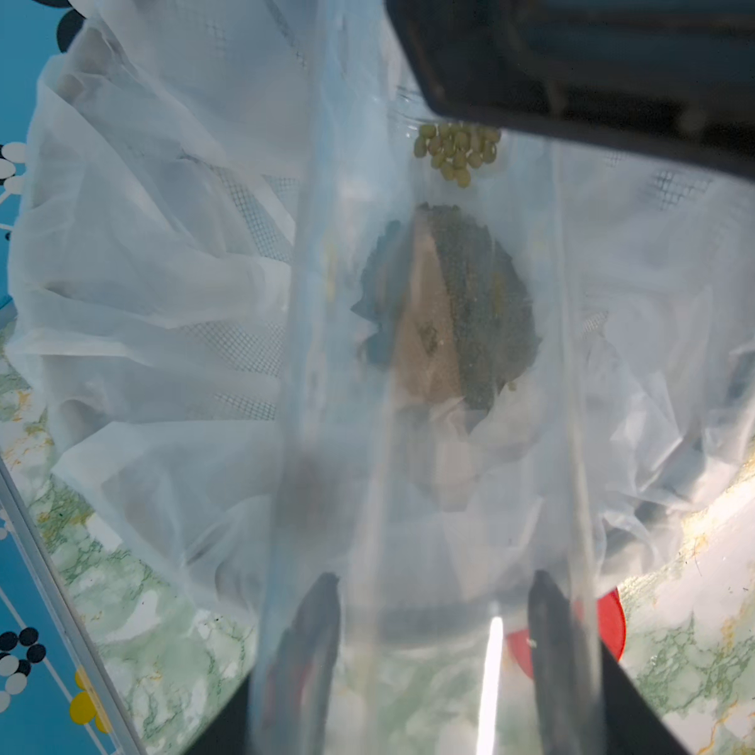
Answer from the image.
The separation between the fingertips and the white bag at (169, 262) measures 6 inches.
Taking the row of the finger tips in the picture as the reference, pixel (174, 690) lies below it.
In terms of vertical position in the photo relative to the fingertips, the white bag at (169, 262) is further up.
